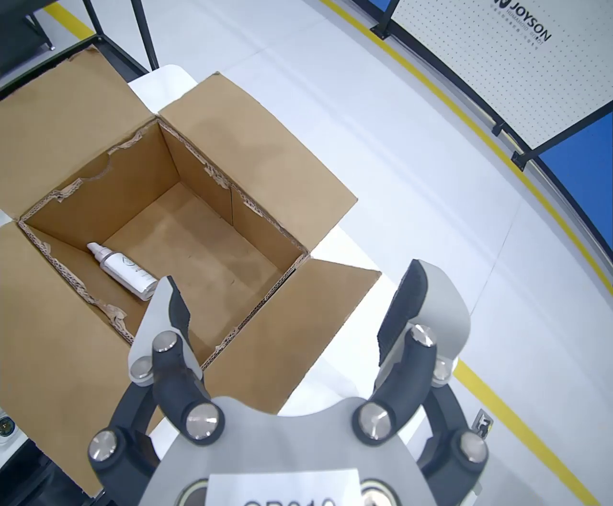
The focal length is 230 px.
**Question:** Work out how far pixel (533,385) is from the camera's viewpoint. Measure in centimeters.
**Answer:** about 130.1 cm

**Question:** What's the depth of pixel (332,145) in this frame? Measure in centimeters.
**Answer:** about 139.0 cm

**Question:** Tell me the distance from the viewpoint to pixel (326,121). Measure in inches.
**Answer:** about 56.2 in

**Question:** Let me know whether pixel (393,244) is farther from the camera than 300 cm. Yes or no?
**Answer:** no

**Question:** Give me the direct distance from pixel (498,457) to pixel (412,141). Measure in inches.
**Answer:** about 75.2 in

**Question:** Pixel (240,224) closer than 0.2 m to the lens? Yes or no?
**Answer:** no

